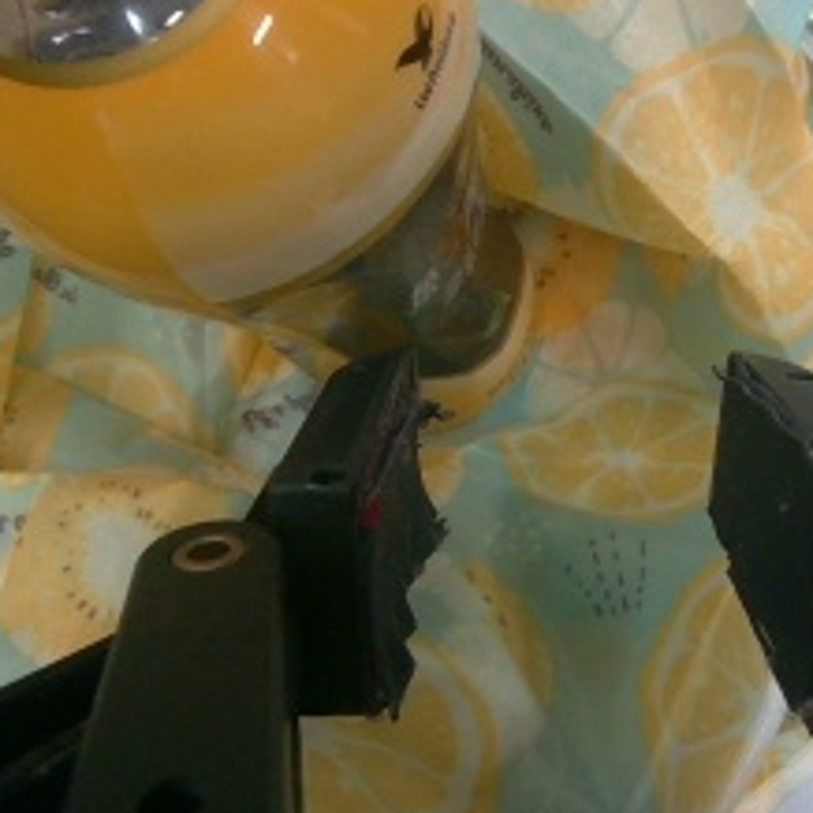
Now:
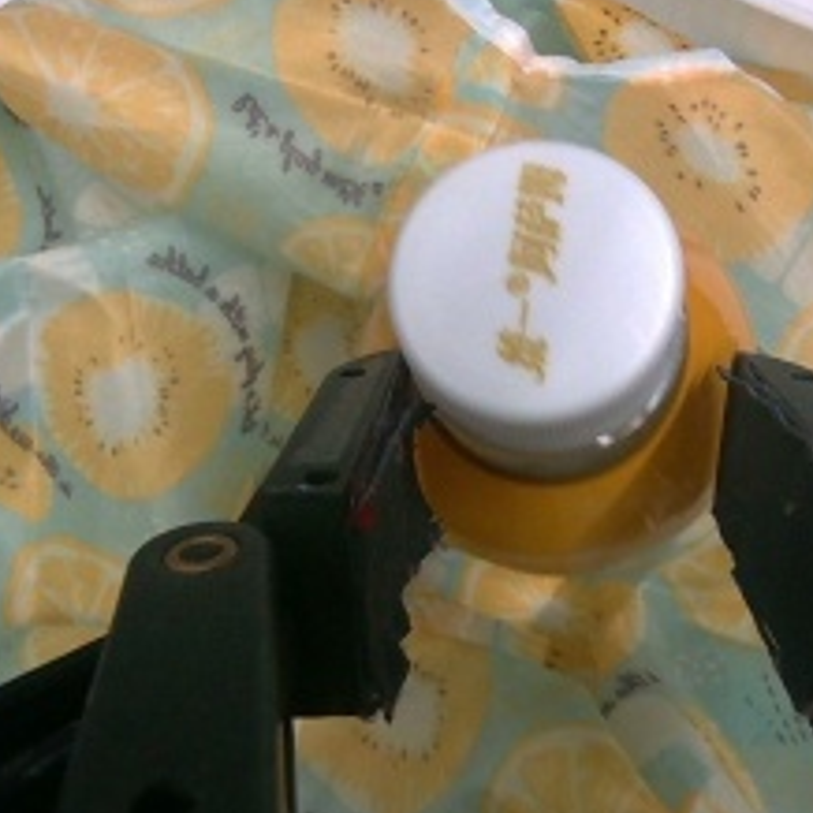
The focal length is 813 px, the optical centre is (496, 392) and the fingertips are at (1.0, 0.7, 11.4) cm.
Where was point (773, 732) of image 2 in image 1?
[591, 604]
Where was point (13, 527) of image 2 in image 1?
out of view
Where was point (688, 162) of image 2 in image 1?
out of view
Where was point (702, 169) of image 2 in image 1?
out of view
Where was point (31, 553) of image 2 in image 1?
out of view
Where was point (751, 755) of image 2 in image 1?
[567, 631]
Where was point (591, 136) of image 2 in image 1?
out of view
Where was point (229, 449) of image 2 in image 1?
out of view
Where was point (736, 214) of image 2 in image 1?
out of view
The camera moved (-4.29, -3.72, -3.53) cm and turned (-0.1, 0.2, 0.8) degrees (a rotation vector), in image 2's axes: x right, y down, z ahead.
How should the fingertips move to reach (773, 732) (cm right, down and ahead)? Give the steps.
In image 1: (591, 604)
Lens distortion: small
With the camera's turn undone = (591, 604) rotated by (0.1, -0.2, -0.8) degrees = (591, 601)
Parallax in x = 591 - 773 = -182 px
Pixels from centre = 591 - 496 = 95 px
Depth = (focal length · move right - pixels from centre · move ahead) / parallax = (813 · (-4.29) - 95 · (-3.53)) / (-182) = (-3487.77 - (-335.35)) / (-182) = -3152.42 / (-182) = 17.3 cm
Right of the camera = (x - centre x) · depth / focal length = (773 - 496) · 17.3 / 813 = 5.9 cm
Down from the camera = (y - centre y) · depth / focal length = (732 - 392) · 17.3 / 813 = 7.2 cm
Offset = (right, down, depth) - fingertips = (5.9, 7.2, 17.3) - (1.0, 0.7, 11.4) = (4.9, 6.5, 5.9) cm
Between the fingers? no
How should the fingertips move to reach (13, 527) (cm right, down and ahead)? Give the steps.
In image 1: out of view, so can't triangulate
Depth ≈ 20.0 cm
Right of the camera = (x - centre x) · depth / focal length = (13 - 496) · 20.0 / 813 = -11.9 cm
Down from the camera = (y - centre y) · depth / focal length = (527 - 392) · 20.0 / 813 = 3.3 cm
Offset = (right, down, depth) - fingertips = (-11.9, 3.3, 20.0) - (1.0, 0.7, 11.4) = (-12.9, 2.6, 8.6) cm
Between the fingers? no
